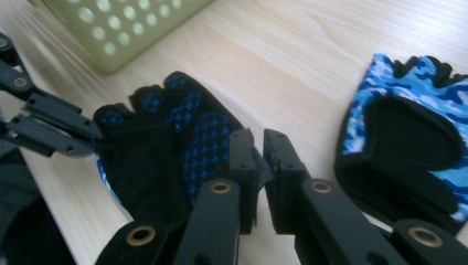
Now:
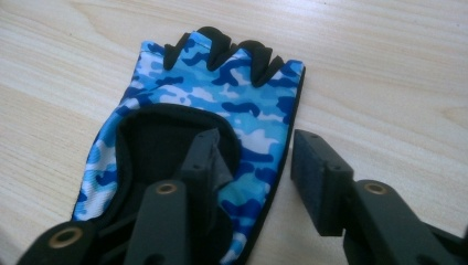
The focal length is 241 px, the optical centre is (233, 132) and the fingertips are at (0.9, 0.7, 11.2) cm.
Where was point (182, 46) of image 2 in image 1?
[414, 64]
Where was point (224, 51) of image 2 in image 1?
[447, 77]
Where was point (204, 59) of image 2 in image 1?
[431, 78]
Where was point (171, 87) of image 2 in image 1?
[404, 89]
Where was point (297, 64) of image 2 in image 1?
out of view
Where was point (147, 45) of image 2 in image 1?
[382, 57]
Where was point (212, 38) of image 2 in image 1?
[437, 65]
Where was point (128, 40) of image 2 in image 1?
[355, 49]
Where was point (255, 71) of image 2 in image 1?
out of view
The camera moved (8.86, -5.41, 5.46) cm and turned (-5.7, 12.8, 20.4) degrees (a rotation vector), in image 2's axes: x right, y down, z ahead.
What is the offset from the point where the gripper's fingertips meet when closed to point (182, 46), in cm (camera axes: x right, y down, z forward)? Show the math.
Match in image 1: (414, 64)
Lens distortion: small
With the camera's turn undone = (414, 64) rotated by (5.7, -12.8, -20.4) degrees = (313, 1)
Shift in x = 313 − 182 = 131 px
Pixels from centre = 313 − 233 = 80 px
Depth = (focal length × move right − pixels from centre × move ahead) / shift = (241 × 8.86 − 80 × 5.46) / 131 = (2135.26 − 436.8) / 131 = 1698.46 / 131 = 13.0 cm
Right of the camera = (x − centre x) × depth / focal length = (182 − 233) × 13.0 / 241 = -2.8 cm
Down from the camera = (y − centre y) × depth / focal length = (46 − 132) × 13.0 / 241 = -4.6 cm
Offset = (right, down, depth) − fingertips = (-2.8, -4.6, 13.0) − (0.9, 0.7, 11.2) = (-3.7, -5.3, 1.8) cm
If I closed now, would that point be between the fingertips? no
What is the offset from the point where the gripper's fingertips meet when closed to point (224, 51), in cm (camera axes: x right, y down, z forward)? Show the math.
Match in image 1: (447, 77)
Lens distortion: small
With the camera's turn undone = (447, 77) rotated by (5.7, -12.8, -20.4) degrees = (341, 5)
Shift in x = 341 − 224 = 117 px
Pixels from centre = 341 − 233 = 108 px
Depth = (focal length × move right − pixels from centre × move ahead) / shift = (241 × 8.86 − 108 × 5.46) / 117 = (2135.26 − 589.68) / 117 = 1545.58 / 117 = 13.2 cm
Right of the camera = (x − centre x) × depth / focal length = (224 − 233) × 13.2 / 241 = -0.5 cm
Down from the camera = (y − centre y) × depth / focal length = (51 − 132) × 13.2 / 241 = -4.4 cm
Offset = (right, down, depth) − fingertips = (-0.5, -4.4, 13.2) − (0.9, 0.7, 11.2) = (-1.4, -5.1, 2.0) cm
If I closed now, would that point be between the fingertips? no
